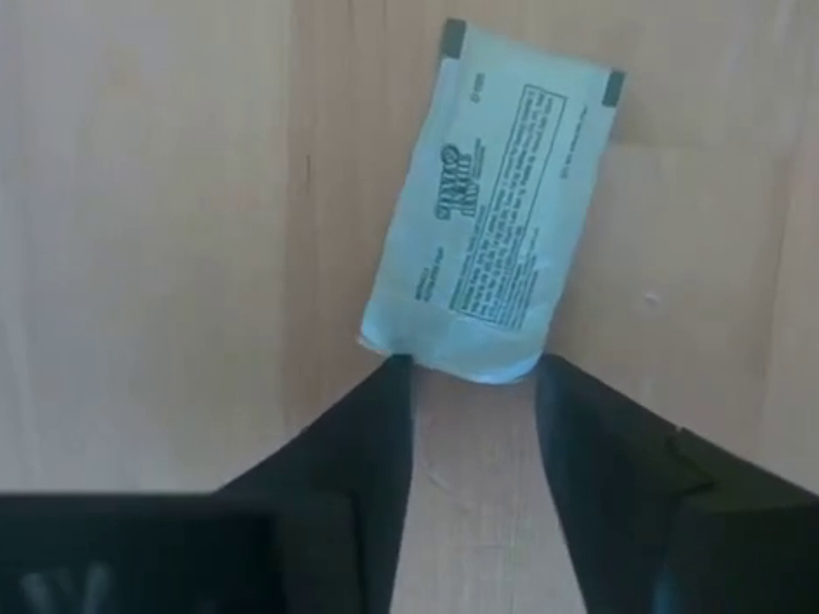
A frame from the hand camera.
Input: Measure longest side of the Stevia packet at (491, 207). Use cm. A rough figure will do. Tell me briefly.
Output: Along its longest axis, the Stevia packet at (491, 207) measures 6 centimetres.
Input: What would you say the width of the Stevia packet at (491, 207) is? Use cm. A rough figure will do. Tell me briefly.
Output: Measured across, the Stevia packet at (491, 207) comes to 3 centimetres.
